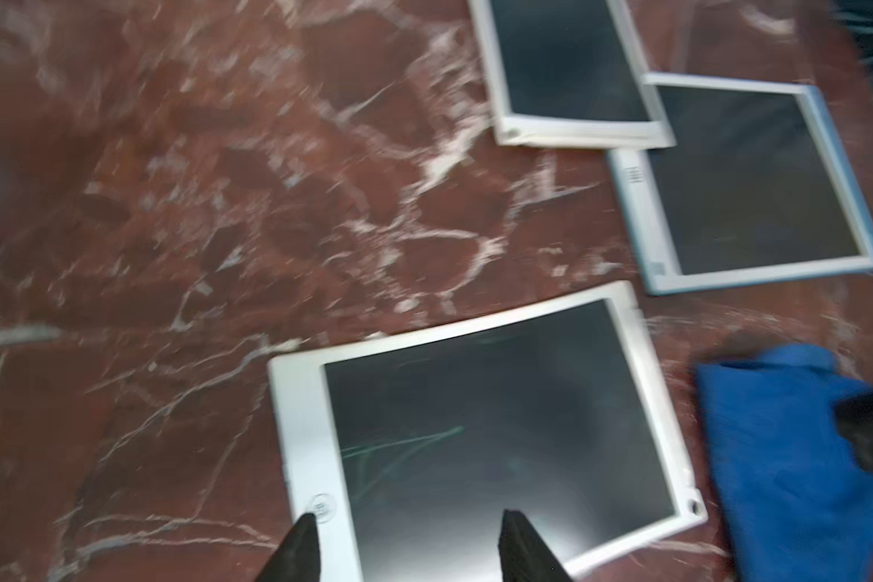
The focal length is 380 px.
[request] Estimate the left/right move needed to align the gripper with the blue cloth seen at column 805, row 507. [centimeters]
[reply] 26.4 to the right
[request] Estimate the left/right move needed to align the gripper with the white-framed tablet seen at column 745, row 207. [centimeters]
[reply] 29.6 to the right
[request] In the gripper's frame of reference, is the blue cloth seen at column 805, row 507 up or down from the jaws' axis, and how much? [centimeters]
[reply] 13.6 down
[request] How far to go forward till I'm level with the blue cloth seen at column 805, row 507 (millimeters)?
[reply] 109
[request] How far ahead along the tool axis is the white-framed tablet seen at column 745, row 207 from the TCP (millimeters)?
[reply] 275
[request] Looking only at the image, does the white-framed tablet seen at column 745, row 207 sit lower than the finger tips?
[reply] no
